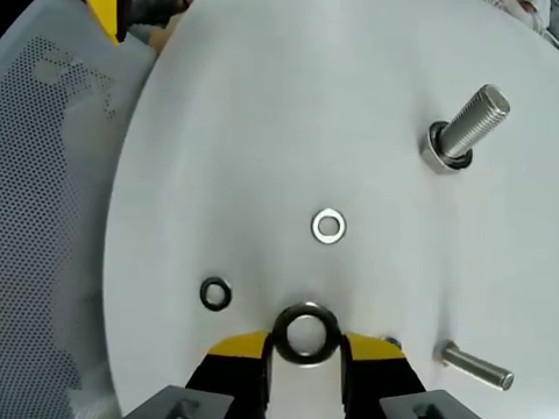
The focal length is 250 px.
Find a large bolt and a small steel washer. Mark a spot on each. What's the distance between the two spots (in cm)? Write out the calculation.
Large bolt: pixel (446, 151), depth: about 12.3 cm
Small steel washer: pixel (327, 239), depth: about 13.2 cm
Gap in the image plane: about 8.9 cm
Depth gap = 13.2 - 12.3 = 0.9 cm
Straight-line distance = sqrt(gap in the image plane^2 + depth gap^2) = sqrt(8.9^2 + 0.9^2) = 8.9 cm
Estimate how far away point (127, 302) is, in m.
0.127
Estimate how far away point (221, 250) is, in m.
0.132
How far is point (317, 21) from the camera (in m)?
0.168
